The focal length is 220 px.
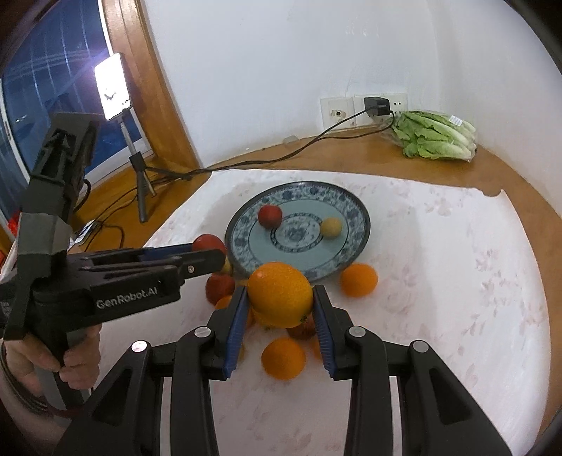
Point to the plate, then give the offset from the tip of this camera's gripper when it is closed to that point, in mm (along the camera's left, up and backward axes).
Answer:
[351, 210], offset (-86, 67, -132)

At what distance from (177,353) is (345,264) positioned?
0.556 ft

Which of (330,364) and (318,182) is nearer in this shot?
(330,364)

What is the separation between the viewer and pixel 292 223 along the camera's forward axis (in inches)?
10.88

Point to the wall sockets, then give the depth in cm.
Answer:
(345, 106), 45.6 cm

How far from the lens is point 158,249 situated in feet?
0.545

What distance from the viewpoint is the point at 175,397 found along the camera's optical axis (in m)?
0.043

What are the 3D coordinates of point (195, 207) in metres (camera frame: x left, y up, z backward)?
(0.155, 0.051, -0.365)

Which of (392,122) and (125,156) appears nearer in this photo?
(392,122)

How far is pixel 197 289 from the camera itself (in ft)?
0.778

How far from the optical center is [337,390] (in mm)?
136

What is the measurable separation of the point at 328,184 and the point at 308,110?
285 millimetres

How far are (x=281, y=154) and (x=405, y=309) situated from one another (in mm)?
397

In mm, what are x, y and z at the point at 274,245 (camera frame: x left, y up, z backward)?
(9, -11, -257)

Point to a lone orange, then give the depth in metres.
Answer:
(358, 280), 0.179 metres

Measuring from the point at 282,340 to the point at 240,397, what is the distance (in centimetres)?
6.9

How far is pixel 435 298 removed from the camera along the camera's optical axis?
0.545ft

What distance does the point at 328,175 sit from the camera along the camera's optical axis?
351mm

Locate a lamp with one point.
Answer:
(111, 86)

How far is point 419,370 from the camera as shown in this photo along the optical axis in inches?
2.05

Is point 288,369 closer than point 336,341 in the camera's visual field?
No
